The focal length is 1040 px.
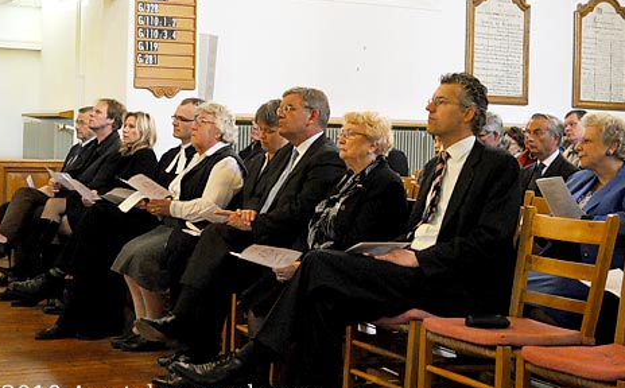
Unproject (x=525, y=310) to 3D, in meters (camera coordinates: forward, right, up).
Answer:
(3.49, 0.72, -0.39)

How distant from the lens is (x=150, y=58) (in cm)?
836

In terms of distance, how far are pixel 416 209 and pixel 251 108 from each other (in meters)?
5.13

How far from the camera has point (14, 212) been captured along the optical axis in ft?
21.6

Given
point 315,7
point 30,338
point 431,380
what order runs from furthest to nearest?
point 315,7
point 30,338
point 431,380

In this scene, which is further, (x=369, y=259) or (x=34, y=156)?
(x=34, y=156)

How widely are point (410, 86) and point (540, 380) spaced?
244 inches

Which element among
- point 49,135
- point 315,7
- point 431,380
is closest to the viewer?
point 431,380

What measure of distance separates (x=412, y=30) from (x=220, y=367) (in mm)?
6068

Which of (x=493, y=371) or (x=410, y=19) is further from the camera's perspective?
(x=410, y=19)

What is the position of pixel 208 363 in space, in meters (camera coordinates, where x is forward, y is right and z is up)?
(4.00, -0.40, -0.65)

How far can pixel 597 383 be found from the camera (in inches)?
101

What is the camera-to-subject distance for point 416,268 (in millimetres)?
3419

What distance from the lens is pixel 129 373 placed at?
453 centimetres

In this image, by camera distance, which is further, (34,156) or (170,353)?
(34,156)

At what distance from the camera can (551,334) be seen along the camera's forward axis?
9.84 ft

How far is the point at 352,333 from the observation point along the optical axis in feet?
11.6

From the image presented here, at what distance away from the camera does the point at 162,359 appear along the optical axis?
15.5ft

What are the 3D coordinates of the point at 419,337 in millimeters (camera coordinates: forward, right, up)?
(3257, 337, -451)

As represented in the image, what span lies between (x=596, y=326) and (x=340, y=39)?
622 centimetres

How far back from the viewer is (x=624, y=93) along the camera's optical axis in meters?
10.3

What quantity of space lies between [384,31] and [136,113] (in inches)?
153

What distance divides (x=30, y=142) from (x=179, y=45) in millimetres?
5154
